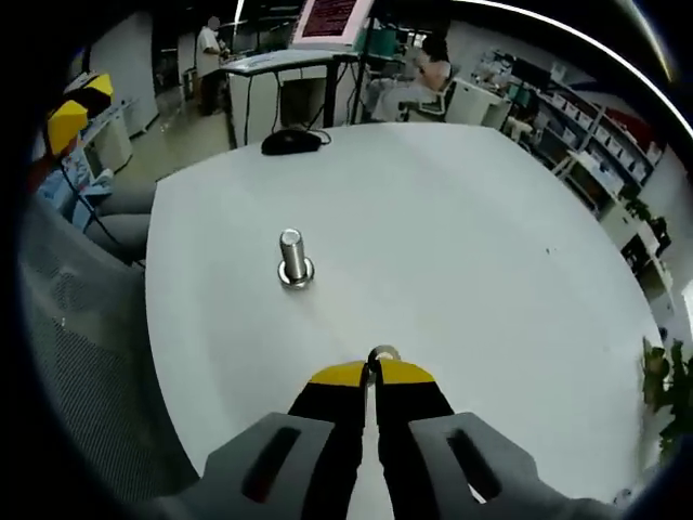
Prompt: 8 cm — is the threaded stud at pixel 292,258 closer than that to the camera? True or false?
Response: False.

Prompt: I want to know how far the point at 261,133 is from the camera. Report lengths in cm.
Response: 168.7 cm.

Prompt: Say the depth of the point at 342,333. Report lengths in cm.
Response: 20.4 cm.

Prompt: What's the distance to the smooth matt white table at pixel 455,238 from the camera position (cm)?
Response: 30.2 cm.

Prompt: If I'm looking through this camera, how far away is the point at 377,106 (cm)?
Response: 197.6 cm.

